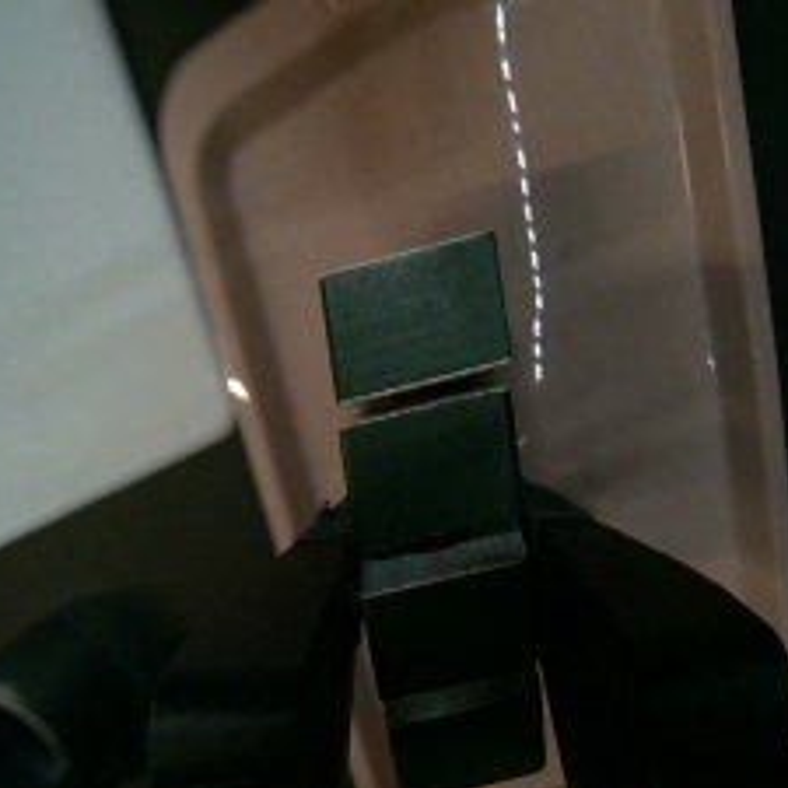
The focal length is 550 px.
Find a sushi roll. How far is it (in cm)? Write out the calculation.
Position in the image: (418, 334)
Edges: (326, 342), (503, 297)
Apparent size = √((503 - 326)² + (342 - 297)²) = 183 px
True size ≈ 3.2 cm
Depth = focal length · true size / apparent size = 550 · 3.2 / 183 = 9.6 cm
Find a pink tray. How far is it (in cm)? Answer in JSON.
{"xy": [660, 351], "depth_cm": 17.0}
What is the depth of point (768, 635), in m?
0.07
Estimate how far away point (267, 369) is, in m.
0.17
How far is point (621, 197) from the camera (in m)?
0.16
